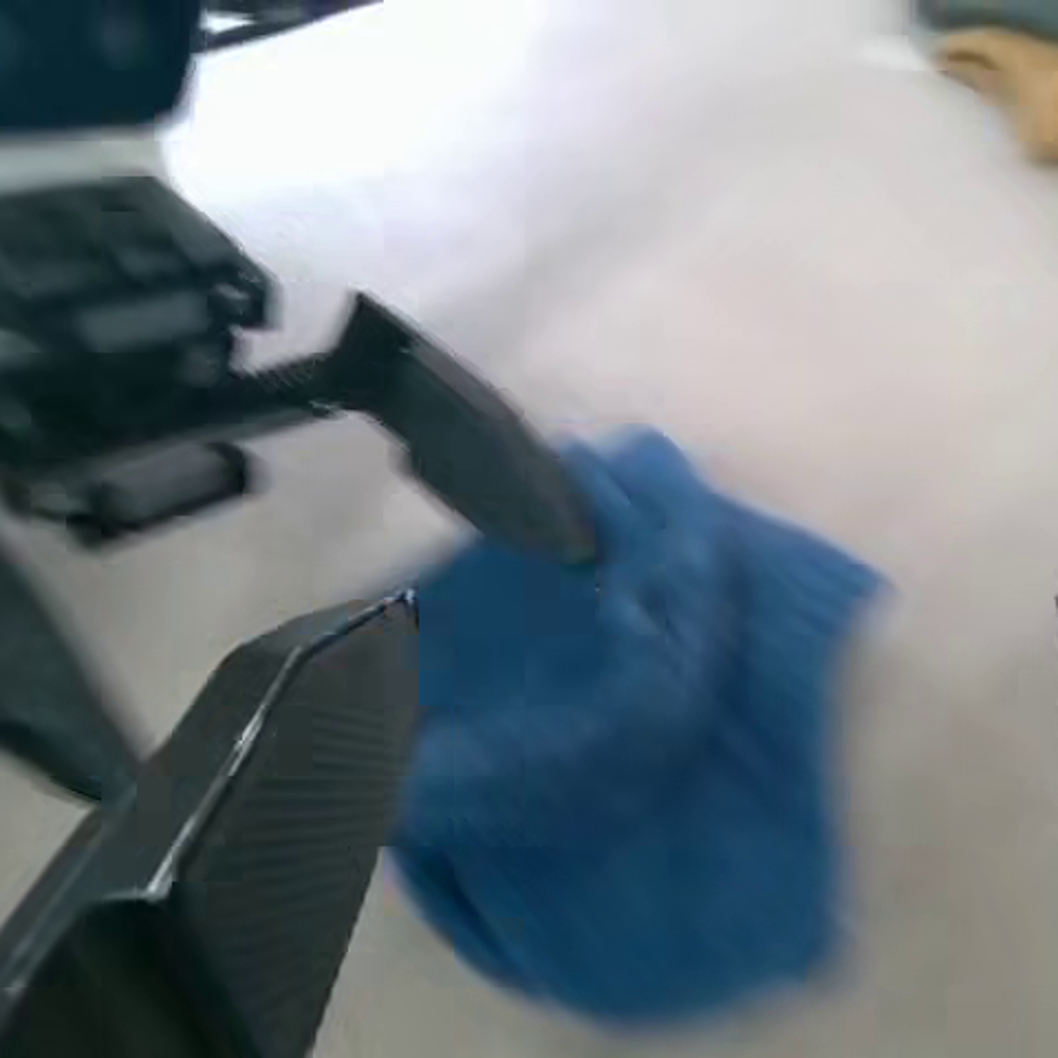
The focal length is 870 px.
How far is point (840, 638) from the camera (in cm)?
15.9
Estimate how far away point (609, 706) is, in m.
0.147
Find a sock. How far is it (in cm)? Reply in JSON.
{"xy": [624, 772], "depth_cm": 14.4}
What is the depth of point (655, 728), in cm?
14.5
